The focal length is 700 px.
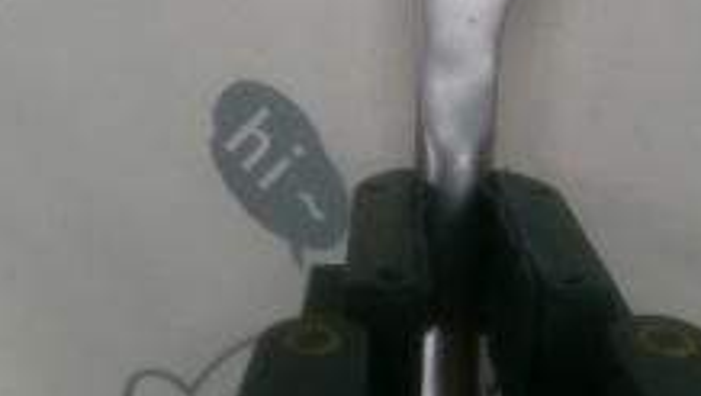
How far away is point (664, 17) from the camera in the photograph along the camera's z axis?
106 millimetres

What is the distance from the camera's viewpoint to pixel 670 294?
0.11 meters

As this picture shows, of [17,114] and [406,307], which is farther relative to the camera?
[17,114]

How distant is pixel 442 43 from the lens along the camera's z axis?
0.09 meters

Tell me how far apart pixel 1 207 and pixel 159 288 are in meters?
0.04

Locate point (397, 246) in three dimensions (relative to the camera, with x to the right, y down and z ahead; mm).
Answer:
(5, 5, 78)

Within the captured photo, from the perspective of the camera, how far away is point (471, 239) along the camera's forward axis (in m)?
0.09

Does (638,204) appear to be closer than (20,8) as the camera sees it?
Yes

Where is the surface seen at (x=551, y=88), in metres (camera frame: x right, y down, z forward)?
(0.033, -0.018, 0.111)

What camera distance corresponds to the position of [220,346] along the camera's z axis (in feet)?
0.42

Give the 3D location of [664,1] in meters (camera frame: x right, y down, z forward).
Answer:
(0.049, -0.031, 0.106)

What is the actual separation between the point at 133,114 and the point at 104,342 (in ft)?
0.14

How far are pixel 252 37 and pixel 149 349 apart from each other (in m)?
0.06

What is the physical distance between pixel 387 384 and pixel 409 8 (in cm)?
6.6

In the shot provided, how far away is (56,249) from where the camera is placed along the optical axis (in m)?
0.13

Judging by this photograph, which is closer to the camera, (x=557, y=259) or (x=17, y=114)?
(x=557, y=259)

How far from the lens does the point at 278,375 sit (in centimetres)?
6.3

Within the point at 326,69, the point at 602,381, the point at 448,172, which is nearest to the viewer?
the point at 602,381

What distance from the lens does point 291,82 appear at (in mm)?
120

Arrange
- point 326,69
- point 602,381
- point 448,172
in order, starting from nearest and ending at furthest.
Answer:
point 602,381 → point 448,172 → point 326,69

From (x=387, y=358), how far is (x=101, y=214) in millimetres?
77

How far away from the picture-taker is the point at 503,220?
8.4 cm
